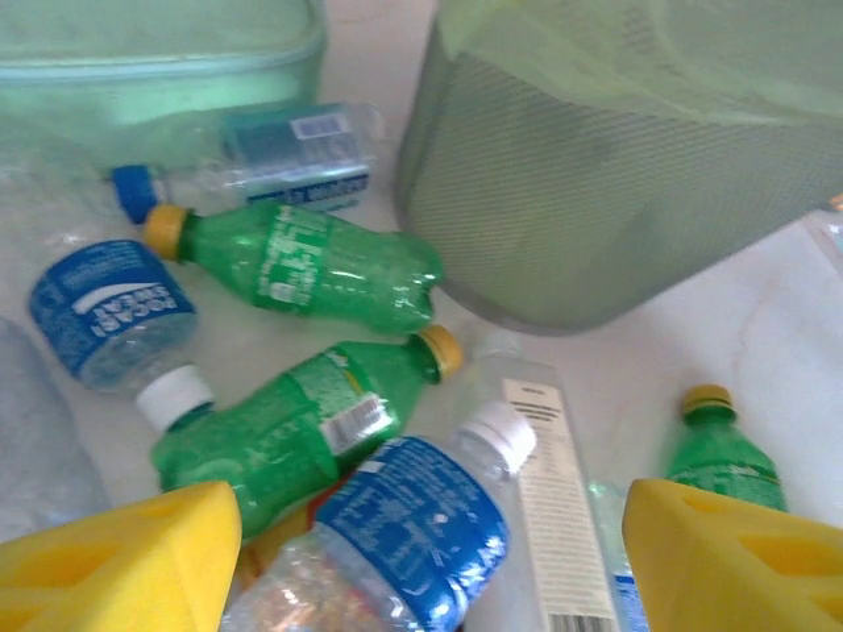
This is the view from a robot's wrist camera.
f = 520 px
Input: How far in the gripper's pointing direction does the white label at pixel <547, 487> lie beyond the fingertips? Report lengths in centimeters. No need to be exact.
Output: 11 centimeters
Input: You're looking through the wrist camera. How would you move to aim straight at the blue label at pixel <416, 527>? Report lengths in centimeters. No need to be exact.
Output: 0 centimeters left / 7 centimeters down
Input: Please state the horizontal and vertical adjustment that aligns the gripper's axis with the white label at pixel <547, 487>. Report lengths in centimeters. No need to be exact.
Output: 5 centimeters right / 10 centimeters down
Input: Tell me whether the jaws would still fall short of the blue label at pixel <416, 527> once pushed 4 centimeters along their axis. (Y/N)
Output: Y
